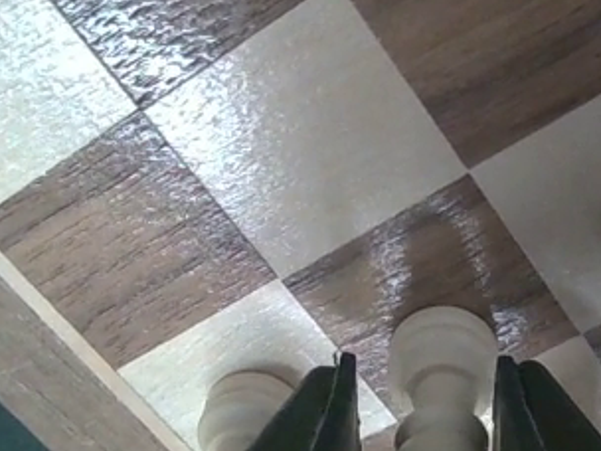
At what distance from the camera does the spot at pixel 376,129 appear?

0.097 m

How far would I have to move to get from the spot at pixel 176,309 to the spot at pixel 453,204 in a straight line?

0.043 m

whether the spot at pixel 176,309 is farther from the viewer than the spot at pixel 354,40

Yes

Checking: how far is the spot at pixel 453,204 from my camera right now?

0.101 m

